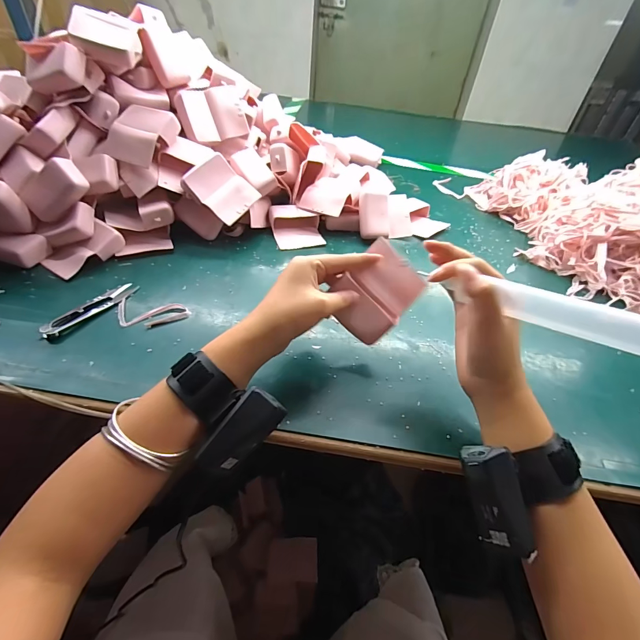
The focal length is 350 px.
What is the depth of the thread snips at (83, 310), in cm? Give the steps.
Endpoints: (41, 336), (133, 284)
Actual size ≈ 11.6 cm
Size in the image = √((133 − 41)² + (336 − 284)²) = 106 px
Distance = focal length × actual size / size in the image = 350 × 11.6 / 106 = 38.3 cm
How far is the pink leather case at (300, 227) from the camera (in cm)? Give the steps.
Endpoints: (269, 221), (319, 221)
Actual size ≈ 7.7 cm
Size in the image = 319 − 269 = 50 px
Distance = focal length × actual size / size in the image = 350 × 7.7 / 50 = 53.9 cm
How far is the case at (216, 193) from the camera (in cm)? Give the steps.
Endpoints: (194, 167), (242, 215)
Actual size ≈ 9.6 cm
Size in the image = √((242 − 194)² + (215 − 167)²) = 68 px
Distance = focal length × actual size / size in the image = 350 × 9.6 / 68 = 49.4 cm
